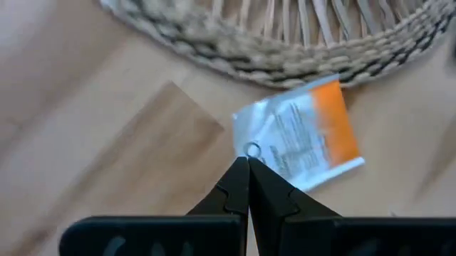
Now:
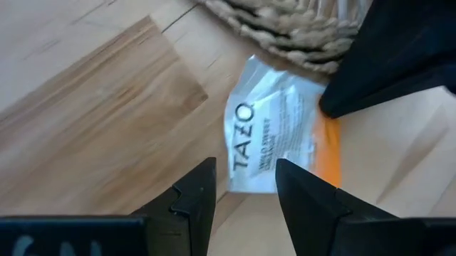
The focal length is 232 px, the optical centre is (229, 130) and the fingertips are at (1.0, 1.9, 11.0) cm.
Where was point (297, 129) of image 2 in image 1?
[301, 136]
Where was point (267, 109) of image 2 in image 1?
[269, 137]
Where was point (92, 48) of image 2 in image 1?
[133, 113]
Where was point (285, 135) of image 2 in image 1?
[292, 146]
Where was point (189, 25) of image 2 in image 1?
[200, 81]
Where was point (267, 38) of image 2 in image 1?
[262, 76]
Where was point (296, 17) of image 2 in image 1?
[284, 53]
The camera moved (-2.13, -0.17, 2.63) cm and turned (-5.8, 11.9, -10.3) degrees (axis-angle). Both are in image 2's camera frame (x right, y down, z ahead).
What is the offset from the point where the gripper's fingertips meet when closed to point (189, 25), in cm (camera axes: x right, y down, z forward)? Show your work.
Same point in image 1: (200, 81)
Lens distortion: small
Corrected for the turn = (200, 81) rotated by (5.8, -11.9, 10.3) degrees = (160, 44)
Parallax in x = 160 − 189 = -29 px
Pixels from centre = 160 − 229 = -69 px
Depth = (focal length × move right − pixels from centre × move ahead) / parallax = (232 × (-2.13) − (-69) × 2.63) / (-29) = (-494.16 − (-181.47)) / (-29) = -312.69 / (-29) = 10.8 cm
Right of the camera = (x − centre x) × depth / focal length = (189 − 229) × 10.8 / 232 = -1.9 cm
Down from the camera = (y − centre y) × depth / focal length = (25 − 130) × 10.8 / 232 = -4.9 cm
From the fingertips = (right, down, depth) − fingertips = (-1.9, -4.9, 10.8) − (1.0, 1.9, 11.0) = (-2.9, -6.8, -0.2) cm
If I closed now, would that point be between the fingertips? no
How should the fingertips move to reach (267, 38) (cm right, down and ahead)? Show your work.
Same point in image 1: (262, 76)
Lens distortion: small
Corrected for the turn = (262, 76) rotated by (5.8, -11.9, 10.3) degrees = (225, 54)
Parallax in x = 225 − 267 = -42 px
Pixels from centre = 225 − 229 = -4 px
Depth = (focal length × move right − pixels from centre × move ahead) / parallax = (232 × (-2.13) − (-4) × 2.63) / (-42) = (-494.16 − (-10.52)) / (-42) = -483.64 / (-42) = 11.5 cm
Right of the camera = (x − centre x) × depth / focal length = (267 − 229) × 11.5 / 232 = 1.9 cm
Down from the camera = (y − centre y) × depth / focal length = (38 − 130) × 11.5 / 232 = -4.6 cm
From the fingertips = (right, down, depth) − fingertips = (1.9, -4.6, 11.5) − (1.0, 1.9, 11.0) = (0.9, -6.5, 0.5) cm
If I closed now, would that point be between the fingertips? no
